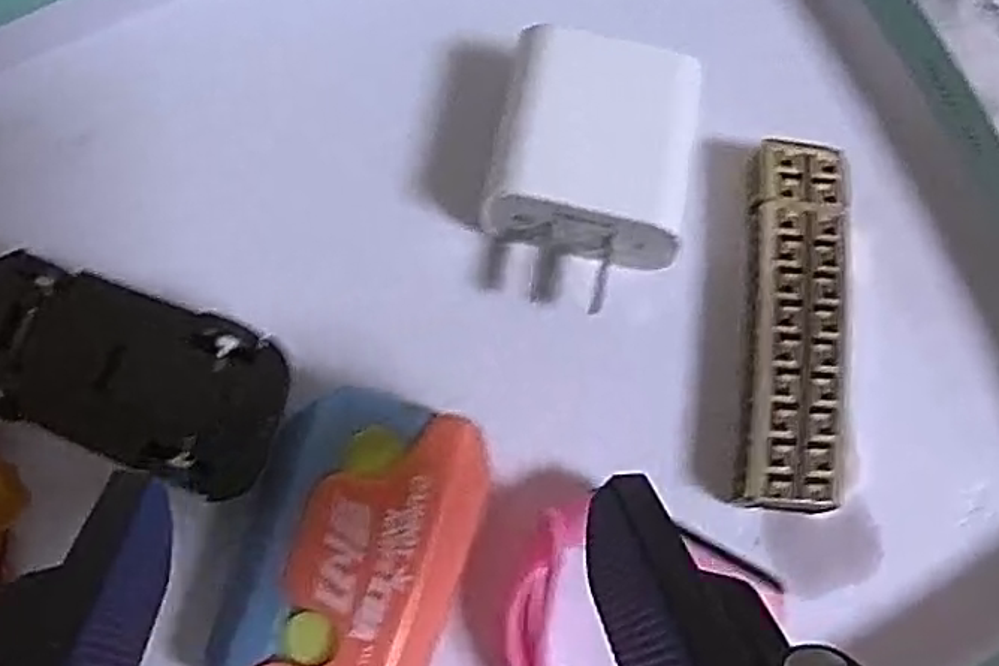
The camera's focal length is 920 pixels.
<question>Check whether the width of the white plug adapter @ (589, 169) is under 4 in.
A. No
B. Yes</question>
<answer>B</answer>
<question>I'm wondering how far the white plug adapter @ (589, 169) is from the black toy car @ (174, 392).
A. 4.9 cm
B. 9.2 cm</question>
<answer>B</answer>
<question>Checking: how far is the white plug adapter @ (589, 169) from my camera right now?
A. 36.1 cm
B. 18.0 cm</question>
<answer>B</answer>
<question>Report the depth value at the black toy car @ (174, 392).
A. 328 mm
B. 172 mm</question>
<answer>B</answer>
